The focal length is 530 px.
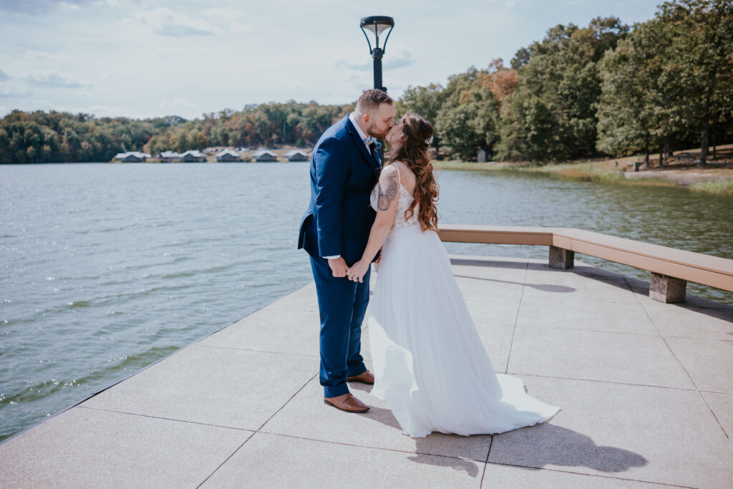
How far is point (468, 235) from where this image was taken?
9000 millimetres

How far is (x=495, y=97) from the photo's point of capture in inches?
3120

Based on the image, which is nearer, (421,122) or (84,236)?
(421,122)

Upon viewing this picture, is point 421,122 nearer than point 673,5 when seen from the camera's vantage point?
Yes

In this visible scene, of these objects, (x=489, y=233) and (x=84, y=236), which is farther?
(x=84, y=236)

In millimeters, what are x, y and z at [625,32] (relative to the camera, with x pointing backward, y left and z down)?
(-67500, -33192, -27178)

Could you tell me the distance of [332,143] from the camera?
11.3 feet

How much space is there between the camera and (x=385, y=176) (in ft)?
11.2

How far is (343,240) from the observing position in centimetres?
362

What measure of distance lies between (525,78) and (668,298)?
66.9 m

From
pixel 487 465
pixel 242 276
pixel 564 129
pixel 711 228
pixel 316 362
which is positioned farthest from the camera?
pixel 564 129

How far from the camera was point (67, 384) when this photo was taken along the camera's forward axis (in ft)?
20.1

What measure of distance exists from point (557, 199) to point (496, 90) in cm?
5306

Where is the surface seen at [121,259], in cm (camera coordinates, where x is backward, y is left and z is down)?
(-1473, 686, 42)

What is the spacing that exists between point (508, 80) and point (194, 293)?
77525 mm

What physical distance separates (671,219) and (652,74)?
25.0m

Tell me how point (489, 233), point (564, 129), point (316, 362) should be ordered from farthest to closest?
point (564, 129)
point (489, 233)
point (316, 362)

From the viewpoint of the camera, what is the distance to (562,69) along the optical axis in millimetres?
64375

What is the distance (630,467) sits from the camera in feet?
9.82

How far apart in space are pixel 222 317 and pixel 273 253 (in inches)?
277

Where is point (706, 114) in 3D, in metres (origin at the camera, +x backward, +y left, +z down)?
(-39.09, -25.23, -9.63)

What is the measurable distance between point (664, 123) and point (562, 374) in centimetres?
4291

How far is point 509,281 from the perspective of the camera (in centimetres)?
776
